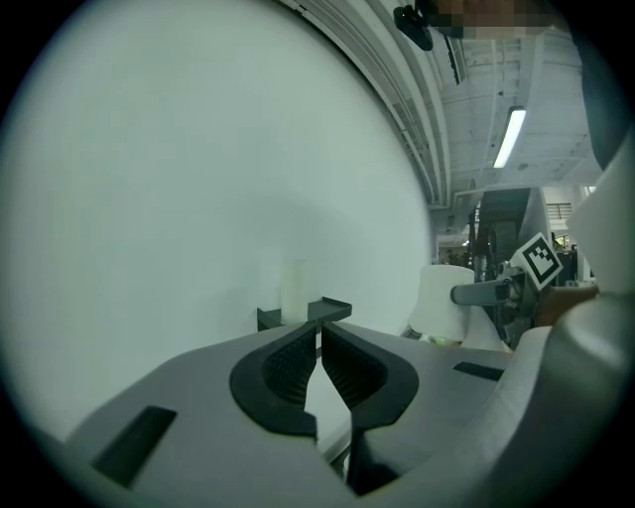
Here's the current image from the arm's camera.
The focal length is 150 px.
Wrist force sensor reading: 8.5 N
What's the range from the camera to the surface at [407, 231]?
around 1110 millimetres
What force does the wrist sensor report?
The wrist force sensor reports 8.5 N.
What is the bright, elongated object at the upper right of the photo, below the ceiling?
A ceiling light
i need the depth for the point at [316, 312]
around 273 millimetres
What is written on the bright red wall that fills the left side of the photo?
The wall on the left side is not bright red but a pale, whitish colour, and no writing is visible on it.
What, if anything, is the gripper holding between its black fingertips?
Nothing visible
